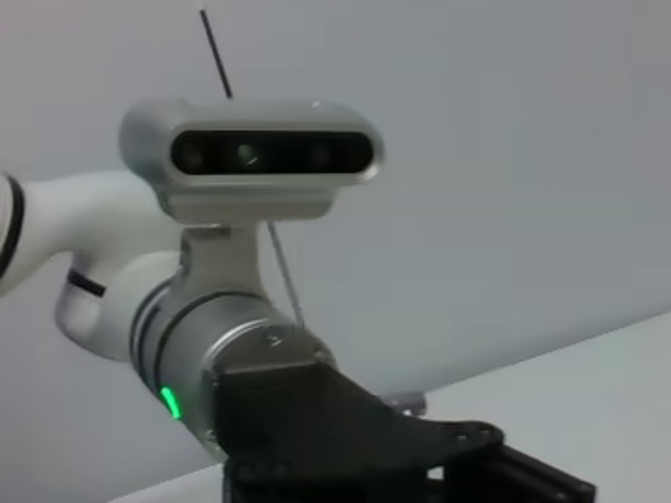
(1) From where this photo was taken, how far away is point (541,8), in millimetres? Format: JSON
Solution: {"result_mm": 825}
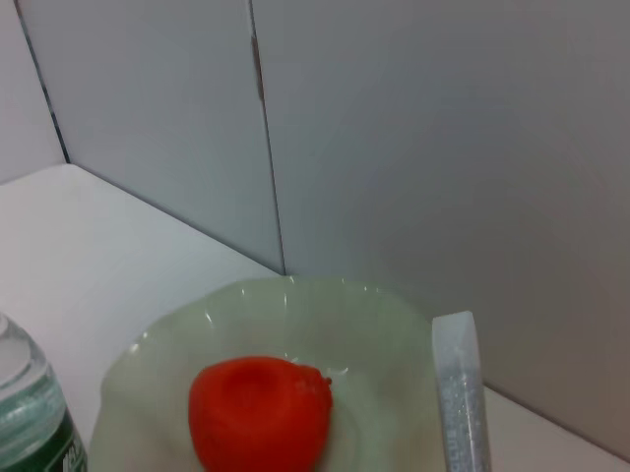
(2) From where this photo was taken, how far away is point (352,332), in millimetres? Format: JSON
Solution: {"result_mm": 415}
